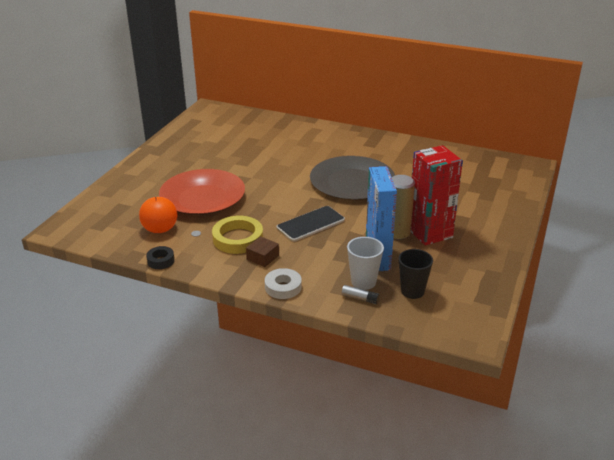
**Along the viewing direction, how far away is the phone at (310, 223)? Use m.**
~1.61m.

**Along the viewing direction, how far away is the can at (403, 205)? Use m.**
~1.52m.

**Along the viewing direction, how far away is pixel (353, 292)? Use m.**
~1.40m.

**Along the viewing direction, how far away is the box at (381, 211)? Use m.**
~1.40m.

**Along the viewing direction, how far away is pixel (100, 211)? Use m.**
~1.67m.

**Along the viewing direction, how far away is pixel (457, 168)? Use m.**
~1.48m.

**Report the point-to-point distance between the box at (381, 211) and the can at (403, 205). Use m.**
~0.13m.

